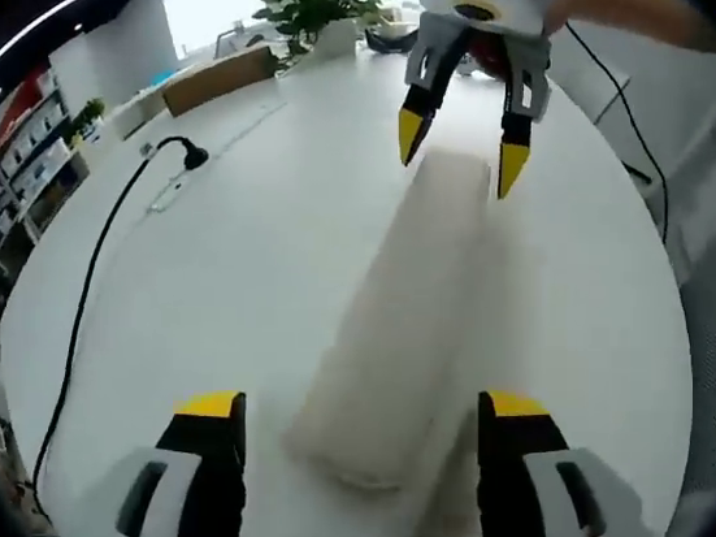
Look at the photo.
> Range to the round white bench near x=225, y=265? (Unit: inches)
About 7.7in
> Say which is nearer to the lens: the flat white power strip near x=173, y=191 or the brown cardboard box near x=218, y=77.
The flat white power strip
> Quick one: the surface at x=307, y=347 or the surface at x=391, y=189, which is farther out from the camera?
The surface at x=391, y=189
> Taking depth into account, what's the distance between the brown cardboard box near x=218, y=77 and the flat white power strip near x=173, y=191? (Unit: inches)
About 18.3in
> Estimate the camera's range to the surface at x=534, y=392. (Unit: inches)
About 4.7in
